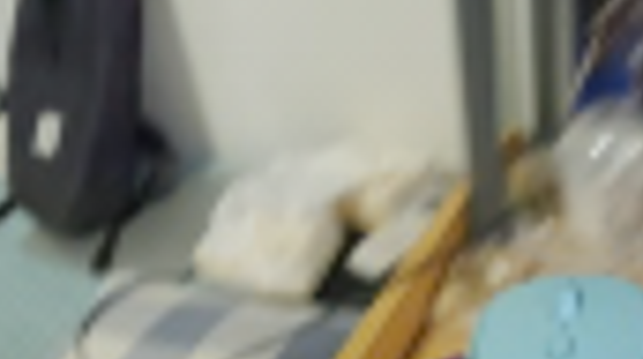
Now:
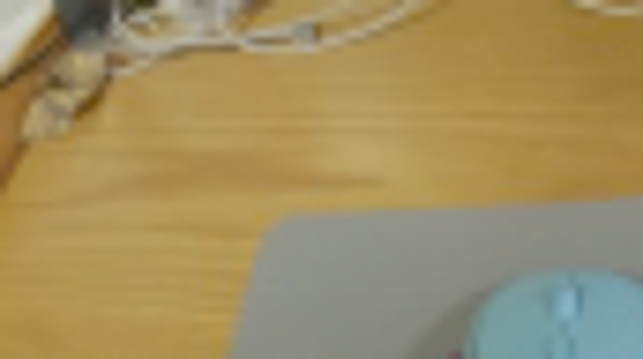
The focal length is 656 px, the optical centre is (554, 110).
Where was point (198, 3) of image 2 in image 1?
[617, 243]
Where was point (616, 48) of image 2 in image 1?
out of view
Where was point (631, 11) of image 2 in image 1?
out of view
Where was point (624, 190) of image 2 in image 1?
out of view
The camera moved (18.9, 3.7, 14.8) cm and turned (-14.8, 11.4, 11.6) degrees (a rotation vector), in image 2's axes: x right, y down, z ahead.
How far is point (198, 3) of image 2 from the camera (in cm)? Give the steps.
Match in image 1: (617, 243)
Lens distortion: too large to triangulate
Depth ≈ 38.0 cm
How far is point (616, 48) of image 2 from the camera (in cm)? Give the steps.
Match in image 1: out of view, so can't triangulate
Depth ≈ 34.2 cm
